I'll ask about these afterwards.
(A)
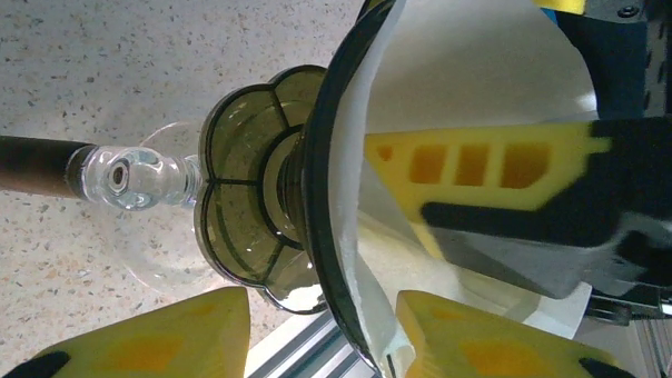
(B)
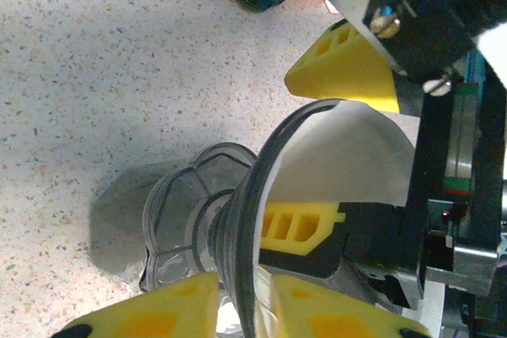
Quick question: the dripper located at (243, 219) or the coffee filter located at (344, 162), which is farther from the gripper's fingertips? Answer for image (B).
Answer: The coffee filter
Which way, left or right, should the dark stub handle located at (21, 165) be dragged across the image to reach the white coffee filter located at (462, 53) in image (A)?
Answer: Right
